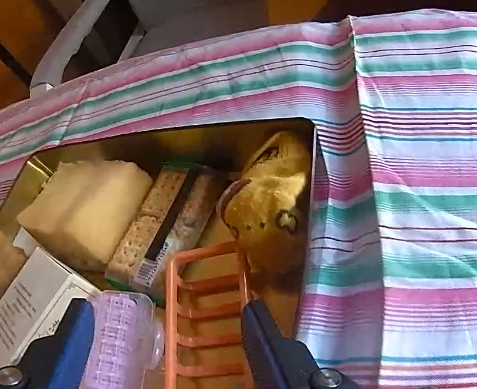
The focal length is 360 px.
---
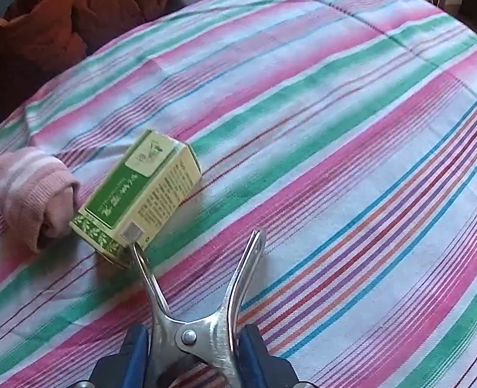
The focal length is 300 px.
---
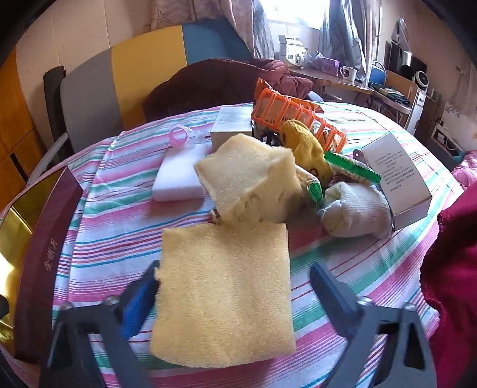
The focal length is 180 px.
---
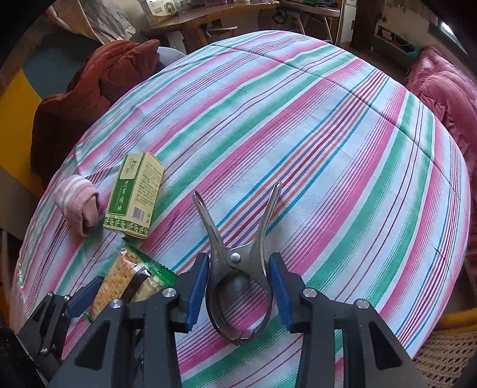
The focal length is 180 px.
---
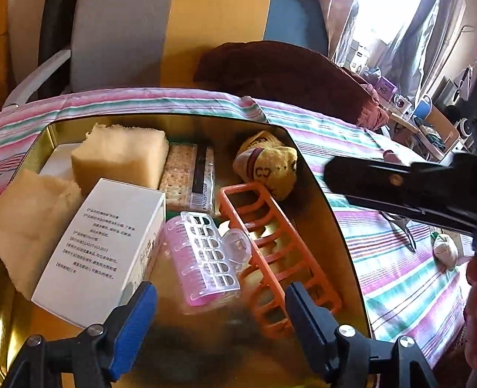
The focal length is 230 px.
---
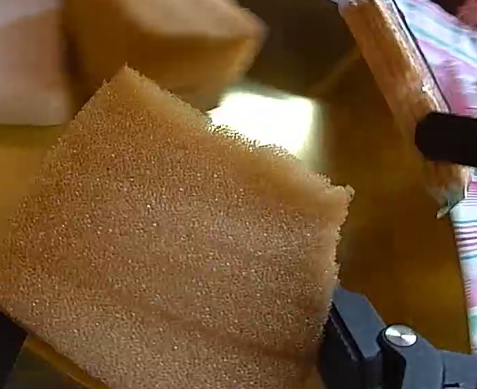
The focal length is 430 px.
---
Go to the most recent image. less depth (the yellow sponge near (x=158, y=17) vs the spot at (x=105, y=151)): the spot at (x=105, y=151)
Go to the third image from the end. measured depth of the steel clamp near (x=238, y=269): 123 mm
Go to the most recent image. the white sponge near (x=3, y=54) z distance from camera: 154 mm
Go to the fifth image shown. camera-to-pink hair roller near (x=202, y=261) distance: 141 mm
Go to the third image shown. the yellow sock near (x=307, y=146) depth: 175 mm
